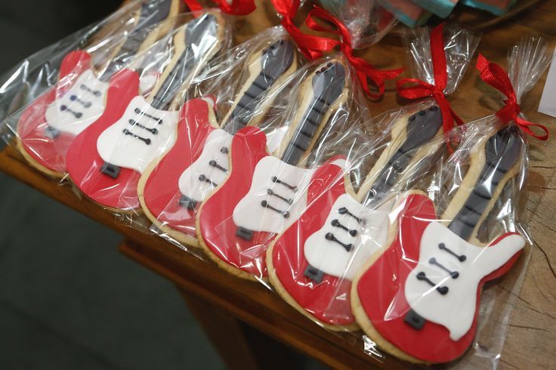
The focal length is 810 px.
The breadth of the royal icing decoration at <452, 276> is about 0.03m.
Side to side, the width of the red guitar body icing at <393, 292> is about 0.07m.
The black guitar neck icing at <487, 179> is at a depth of 0.39m.
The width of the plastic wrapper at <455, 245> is 0.07m.
